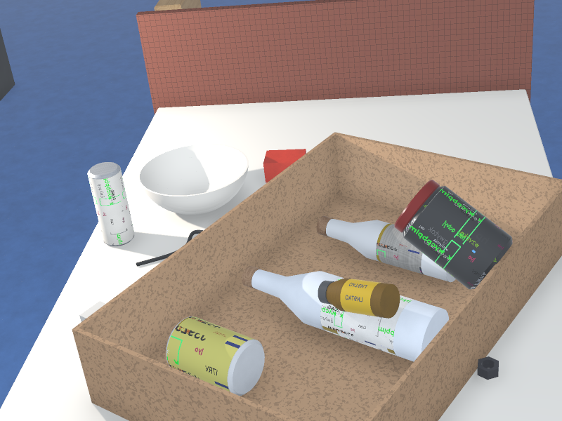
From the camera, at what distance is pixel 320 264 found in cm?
140.2

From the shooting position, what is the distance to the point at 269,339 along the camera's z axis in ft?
4.120

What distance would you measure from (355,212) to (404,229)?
0.328 m

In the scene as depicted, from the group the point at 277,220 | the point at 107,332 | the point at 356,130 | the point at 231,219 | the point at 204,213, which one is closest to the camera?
the point at 107,332

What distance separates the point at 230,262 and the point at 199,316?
9.6cm

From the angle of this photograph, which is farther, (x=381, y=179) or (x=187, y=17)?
(x=187, y=17)

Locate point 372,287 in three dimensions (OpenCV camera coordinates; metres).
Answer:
(0.113, 0.095, 1.133)

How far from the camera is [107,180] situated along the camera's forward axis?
145.0cm

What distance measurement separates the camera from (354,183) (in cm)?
154.9

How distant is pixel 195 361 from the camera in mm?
1151

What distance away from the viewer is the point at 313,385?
116.6 cm

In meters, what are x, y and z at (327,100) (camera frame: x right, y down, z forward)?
(0.099, -0.233, 1.940)

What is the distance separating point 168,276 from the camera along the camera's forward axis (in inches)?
49.09

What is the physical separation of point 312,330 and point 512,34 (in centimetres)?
87.5

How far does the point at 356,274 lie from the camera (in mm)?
1371

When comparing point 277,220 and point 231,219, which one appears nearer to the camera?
point 231,219

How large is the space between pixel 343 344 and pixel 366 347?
0.031m

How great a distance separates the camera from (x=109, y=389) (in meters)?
1.140

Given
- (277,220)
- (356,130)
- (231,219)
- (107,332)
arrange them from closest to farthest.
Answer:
1. (107,332)
2. (231,219)
3. (277,220)
4. (356,130)

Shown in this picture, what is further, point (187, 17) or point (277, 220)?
point (187, 17)

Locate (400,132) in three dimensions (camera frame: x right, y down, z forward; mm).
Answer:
(230, -150, 1772)

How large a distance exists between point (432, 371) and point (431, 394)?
0.033 metres

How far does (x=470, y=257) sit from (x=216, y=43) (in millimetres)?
933
